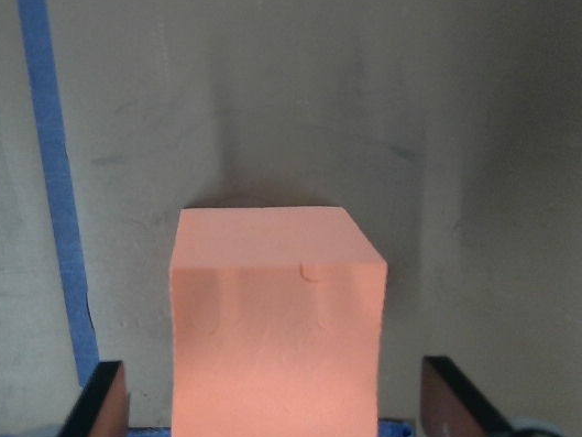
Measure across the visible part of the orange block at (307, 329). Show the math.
Real size: about 5.7 cm
Opposite edges: (174, 329), (380, 329)
Size in the image = 380 - 174 = 206 px
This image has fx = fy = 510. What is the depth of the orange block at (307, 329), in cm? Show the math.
Depth = focal length * real size / size in the image = 510 * 5.7 / 206 = 14.1 cm
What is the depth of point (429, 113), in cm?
18.6
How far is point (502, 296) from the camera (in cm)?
20.3
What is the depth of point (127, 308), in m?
0.203
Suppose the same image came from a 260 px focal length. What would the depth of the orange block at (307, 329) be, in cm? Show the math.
Depth = focal length * real size / size in the image = 260 * 5.7 / 206 = 7.2 cm
